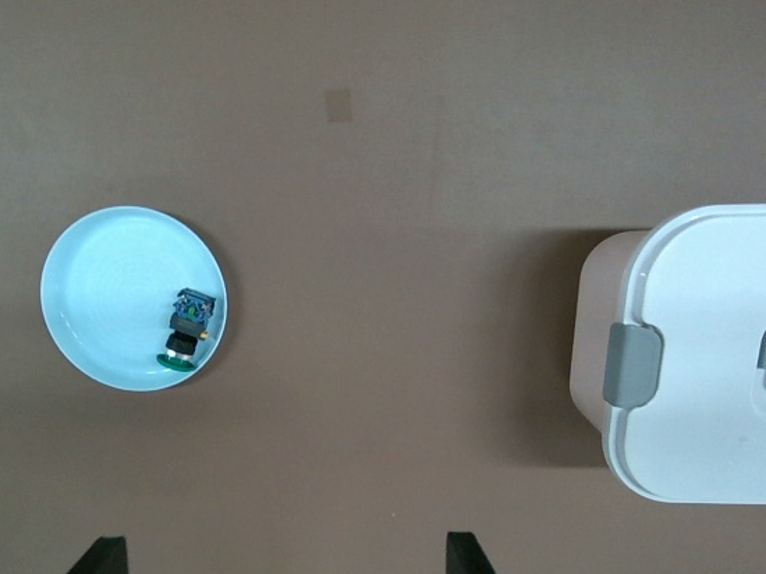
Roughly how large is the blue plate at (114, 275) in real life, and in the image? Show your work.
Actual size ≈ 18.5 cm
Opposite edges: (41, 298), (226, 298)
Apparent size = 226 - 41 = 185 px
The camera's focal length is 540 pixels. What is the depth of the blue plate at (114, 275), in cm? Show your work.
Distance from the camera = focal length × actual size / apparent size = 540 × 18.5 / 185 = 54.0 cm
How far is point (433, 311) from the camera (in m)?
0.555
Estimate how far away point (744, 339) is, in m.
0.401
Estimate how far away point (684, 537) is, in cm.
61.1
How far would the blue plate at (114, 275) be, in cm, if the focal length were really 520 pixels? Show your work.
Distance from the camera = focal length × actual size / apparent size = 520 × 18.5 / 185 = 52.0 cm
